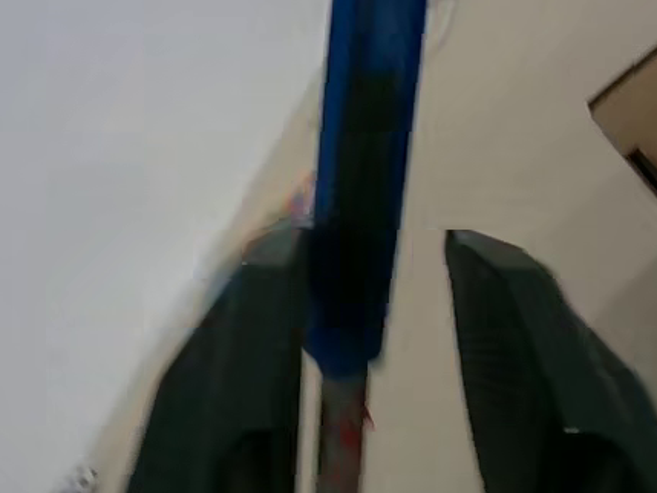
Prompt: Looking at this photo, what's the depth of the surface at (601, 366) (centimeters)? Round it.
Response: It's roughly 6 centimeters from the lens.

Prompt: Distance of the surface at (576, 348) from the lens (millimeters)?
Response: The camera is 64 millimeters from the surface at (576, 348).

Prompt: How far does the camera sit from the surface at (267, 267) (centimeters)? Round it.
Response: Its depth is about 8 centimeters.

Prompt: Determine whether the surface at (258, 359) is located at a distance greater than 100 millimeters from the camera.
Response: nope

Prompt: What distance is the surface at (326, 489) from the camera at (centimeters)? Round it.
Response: 11 centimeters.

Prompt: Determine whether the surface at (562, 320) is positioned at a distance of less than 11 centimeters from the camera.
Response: yep

